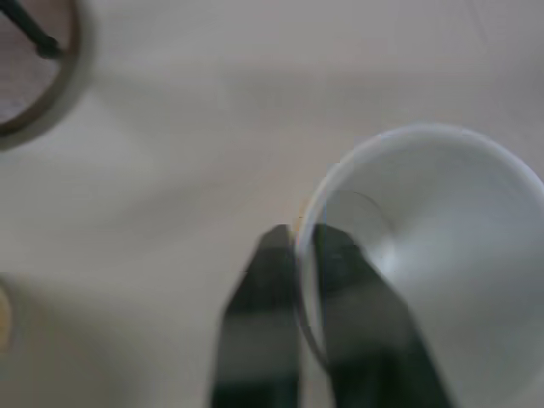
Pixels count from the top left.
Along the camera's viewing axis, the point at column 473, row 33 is 20.6 cm out.
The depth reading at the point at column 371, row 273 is 7.2 cm.
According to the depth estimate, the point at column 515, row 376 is 9.1 cm from the camera.
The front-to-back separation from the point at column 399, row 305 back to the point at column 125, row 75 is 9.6 cm.
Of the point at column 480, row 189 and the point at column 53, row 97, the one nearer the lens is the point at column 480, row 189.
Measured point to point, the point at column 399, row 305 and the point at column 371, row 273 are 0.9 cm apart.
